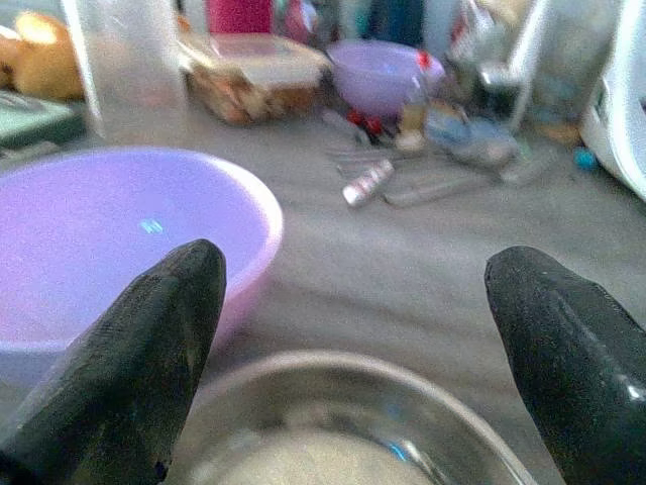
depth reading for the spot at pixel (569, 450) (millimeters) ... 68
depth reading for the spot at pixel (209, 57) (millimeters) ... 395
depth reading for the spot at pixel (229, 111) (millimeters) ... 422
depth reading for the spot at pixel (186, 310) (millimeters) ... 74
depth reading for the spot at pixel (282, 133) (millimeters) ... 425
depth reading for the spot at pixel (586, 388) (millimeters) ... 63
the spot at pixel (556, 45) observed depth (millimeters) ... 504
